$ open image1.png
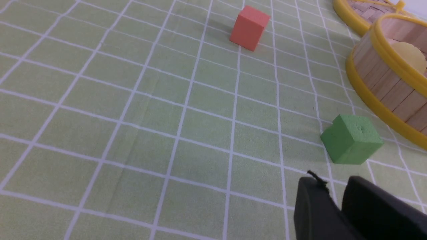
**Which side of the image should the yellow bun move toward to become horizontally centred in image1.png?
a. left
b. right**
a. left

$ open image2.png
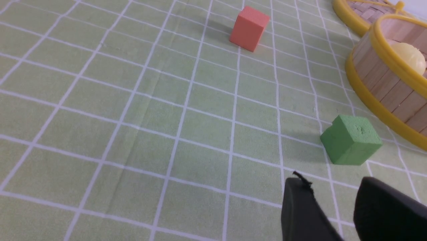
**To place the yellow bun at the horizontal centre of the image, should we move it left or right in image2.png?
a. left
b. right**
a. left

